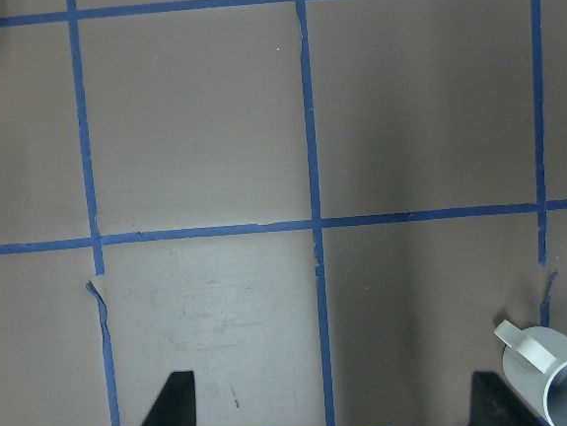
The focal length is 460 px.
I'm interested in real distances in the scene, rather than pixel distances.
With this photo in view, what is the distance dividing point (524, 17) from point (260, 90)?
0.930ft

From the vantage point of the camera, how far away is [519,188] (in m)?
0.480

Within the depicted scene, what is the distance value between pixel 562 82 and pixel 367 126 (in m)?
0.209

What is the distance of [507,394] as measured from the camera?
0.125 m

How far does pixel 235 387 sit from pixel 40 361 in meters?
0.220

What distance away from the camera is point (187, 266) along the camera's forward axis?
50.2cm

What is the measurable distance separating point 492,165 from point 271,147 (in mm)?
236

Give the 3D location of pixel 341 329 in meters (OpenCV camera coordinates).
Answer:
(0.064, 0.129, 0.500)

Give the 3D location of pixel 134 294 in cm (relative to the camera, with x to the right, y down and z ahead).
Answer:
(-16.4, 9.0, 50.7)

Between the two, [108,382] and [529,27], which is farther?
[108,382]

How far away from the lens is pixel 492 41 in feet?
1.540

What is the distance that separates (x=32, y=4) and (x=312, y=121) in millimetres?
320

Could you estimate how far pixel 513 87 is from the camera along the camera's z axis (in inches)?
18.58

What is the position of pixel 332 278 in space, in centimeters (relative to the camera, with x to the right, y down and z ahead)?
(5.4, 7.2, 49.6)

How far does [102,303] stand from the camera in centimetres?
50.9

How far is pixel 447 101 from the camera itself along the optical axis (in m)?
0.476

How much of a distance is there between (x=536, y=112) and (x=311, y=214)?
261 mm

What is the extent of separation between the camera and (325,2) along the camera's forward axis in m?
0.474

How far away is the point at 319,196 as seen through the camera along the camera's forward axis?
0.490 meters
